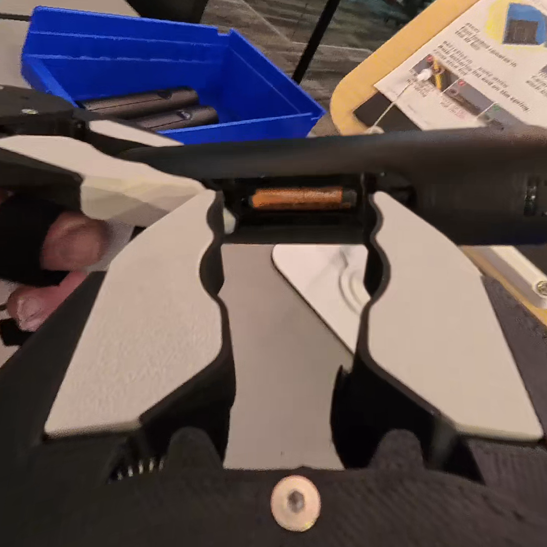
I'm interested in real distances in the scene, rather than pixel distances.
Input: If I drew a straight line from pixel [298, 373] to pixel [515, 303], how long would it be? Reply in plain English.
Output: The segment joining pixel [298, 373] and pixel [515, 303] has a length of 12.5 inches.
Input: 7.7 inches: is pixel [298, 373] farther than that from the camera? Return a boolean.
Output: true
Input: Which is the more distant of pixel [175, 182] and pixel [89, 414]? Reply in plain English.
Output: Out of pixel [175, 182] and pixel [89, 414], the one further from the camera is pixel [175, 182].
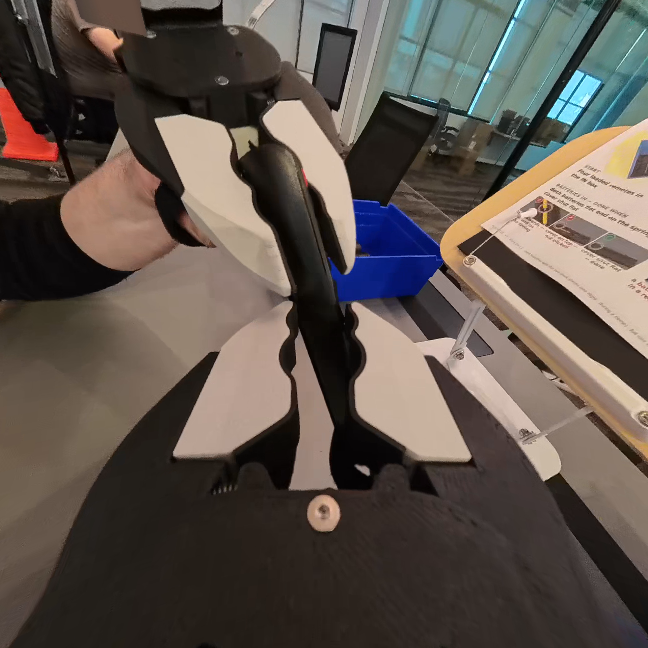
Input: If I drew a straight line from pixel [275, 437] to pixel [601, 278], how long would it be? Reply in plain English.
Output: The segment joining pixel [275, 437] and pixel [601, 278] has a length of 12.7 inches.
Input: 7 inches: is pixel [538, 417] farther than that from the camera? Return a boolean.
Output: true
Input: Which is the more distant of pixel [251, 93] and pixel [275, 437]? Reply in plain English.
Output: Out of pixel [251, 93] and pixel [275, 437], the one further from the camera is pixel [251, 93].
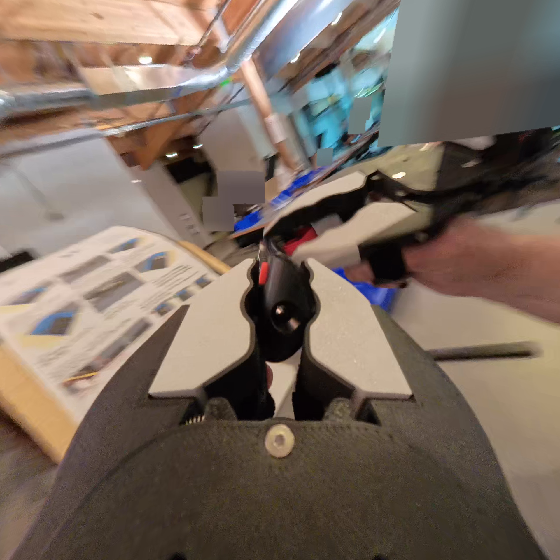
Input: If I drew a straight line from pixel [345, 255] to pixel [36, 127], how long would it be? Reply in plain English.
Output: The segment joining pixel [345, 255] and pixel [36, 127] has a length of 193.6 inches.
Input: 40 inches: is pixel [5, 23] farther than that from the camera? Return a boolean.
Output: true
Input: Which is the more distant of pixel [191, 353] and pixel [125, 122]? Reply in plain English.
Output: Out of pixel [191, 353] and pixel [125, 122], the one further from the camera is pixel [125, 122].
